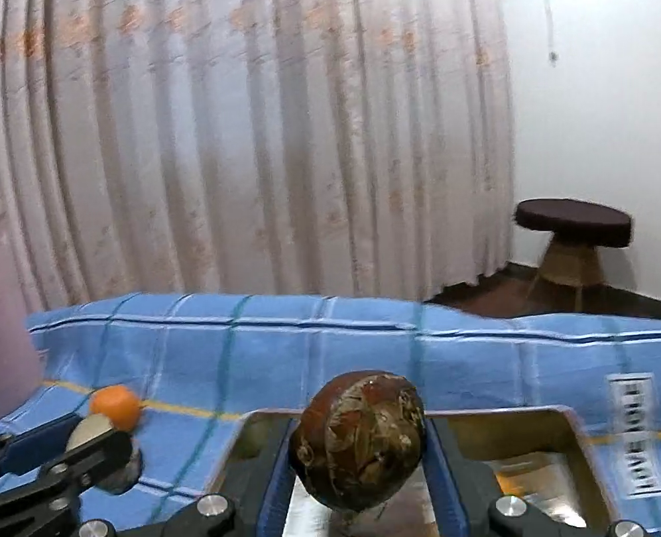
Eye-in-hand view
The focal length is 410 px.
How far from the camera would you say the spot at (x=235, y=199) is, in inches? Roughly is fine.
About 48 in.
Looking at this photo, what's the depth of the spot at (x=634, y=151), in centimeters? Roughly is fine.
The depth is 172 cm.
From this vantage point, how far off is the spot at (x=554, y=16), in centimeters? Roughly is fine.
Looks like 177 cm.
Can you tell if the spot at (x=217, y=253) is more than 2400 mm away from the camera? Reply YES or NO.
NO
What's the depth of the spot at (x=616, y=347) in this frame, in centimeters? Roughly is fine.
Roughly 23 cm.
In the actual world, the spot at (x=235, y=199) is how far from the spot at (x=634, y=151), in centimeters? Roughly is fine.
205 cm
